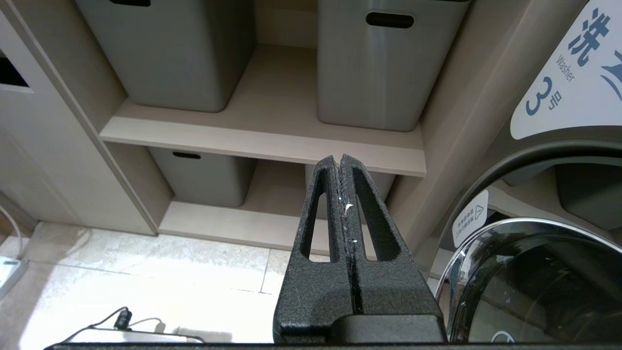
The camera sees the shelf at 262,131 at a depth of 72 centimetres.
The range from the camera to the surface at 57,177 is 81 centimetres.
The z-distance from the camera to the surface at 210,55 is 63 centimetres.
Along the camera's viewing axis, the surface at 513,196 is 38 centimetres out.
